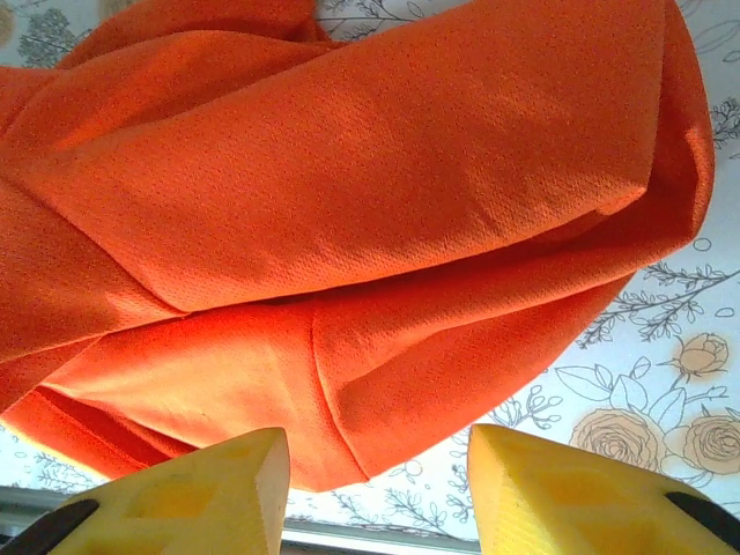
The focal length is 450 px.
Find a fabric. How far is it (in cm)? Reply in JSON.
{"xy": [216, 278], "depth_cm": 13.6}
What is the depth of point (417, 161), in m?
0.136
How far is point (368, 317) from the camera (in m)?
0.156
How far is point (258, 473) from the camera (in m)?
0.072
